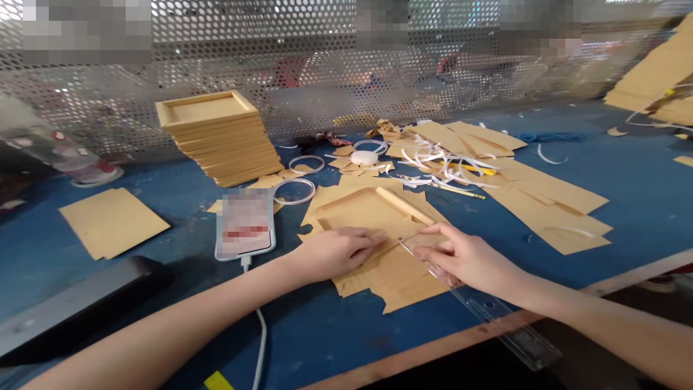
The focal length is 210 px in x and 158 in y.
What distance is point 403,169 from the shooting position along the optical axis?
0.469m

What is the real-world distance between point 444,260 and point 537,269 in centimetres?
14.5

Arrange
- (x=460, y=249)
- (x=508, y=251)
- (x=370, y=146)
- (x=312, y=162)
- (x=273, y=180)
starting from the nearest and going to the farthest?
(x=460, y=249)
(x=508, y=251)
(x=273, y=180)
(x=312, y=162)
(x=370, y=146)

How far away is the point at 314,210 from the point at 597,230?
47.4cm

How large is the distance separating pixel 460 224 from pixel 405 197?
0.362 feet

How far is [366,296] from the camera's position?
26.3 cm

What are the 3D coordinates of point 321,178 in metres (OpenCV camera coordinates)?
(-0.053, -0.047, 0.452)

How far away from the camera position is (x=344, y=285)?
0.273 meters

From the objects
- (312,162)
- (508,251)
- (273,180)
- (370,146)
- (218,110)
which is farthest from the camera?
(370,146)

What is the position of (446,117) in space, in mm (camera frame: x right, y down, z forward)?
(332, -339, 689)

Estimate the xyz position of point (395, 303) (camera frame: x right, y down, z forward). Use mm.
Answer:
(60, 174, 253)

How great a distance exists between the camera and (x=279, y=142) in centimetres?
57.1

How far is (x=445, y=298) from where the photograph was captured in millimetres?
256

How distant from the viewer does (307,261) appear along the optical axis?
24.6 cm

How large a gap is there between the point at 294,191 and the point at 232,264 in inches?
7.73

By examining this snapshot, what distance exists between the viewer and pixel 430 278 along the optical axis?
275mm

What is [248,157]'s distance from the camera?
404 mm

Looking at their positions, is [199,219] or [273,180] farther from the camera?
[273,180]

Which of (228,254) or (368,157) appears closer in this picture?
(228,254)

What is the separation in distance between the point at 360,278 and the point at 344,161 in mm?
336

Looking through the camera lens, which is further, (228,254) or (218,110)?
(218,110)

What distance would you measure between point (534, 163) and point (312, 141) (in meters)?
0.548

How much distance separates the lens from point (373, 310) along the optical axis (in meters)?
0.250
